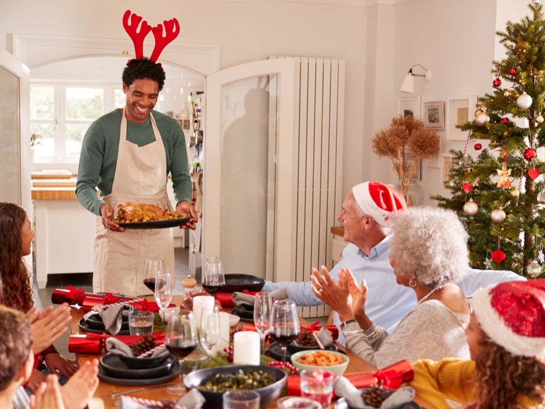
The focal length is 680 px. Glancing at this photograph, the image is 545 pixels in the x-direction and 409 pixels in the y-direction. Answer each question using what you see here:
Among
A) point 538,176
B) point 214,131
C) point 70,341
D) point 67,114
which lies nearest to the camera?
point 70,341

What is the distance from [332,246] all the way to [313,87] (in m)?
1.27

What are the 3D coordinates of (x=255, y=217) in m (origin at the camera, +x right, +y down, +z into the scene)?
(-0.14, 0.10, 5.45)

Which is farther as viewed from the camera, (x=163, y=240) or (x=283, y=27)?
(x=283, y=27)

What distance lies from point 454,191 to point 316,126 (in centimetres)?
176

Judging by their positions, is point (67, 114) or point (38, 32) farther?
point (67, 114)

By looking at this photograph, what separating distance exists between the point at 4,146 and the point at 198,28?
5.38 ft

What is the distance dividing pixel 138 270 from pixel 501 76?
7.11ft

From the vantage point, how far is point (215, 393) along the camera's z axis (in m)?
1.63

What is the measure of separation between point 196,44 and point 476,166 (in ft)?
7.90

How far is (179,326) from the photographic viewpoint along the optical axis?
1.81 m

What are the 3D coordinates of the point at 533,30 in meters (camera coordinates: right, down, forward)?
(1.33, -0.88, 3.47)

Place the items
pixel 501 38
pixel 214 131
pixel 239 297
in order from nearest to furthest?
1. pixel 239 297
2. pixel 501 38
3. pixel 214 131

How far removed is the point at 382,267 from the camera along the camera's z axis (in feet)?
9.26

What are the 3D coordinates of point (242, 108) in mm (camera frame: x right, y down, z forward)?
(-230, -746, 5310)

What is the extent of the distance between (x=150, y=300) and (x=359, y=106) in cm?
319

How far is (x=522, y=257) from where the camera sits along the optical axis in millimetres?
3588

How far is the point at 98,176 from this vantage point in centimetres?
355

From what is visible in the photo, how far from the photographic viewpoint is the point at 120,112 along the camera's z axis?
359 cm

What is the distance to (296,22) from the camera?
5.33 meters

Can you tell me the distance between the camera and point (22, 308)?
256 cm

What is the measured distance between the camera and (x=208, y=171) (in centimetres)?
526

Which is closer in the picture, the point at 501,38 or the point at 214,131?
the point at 501,38
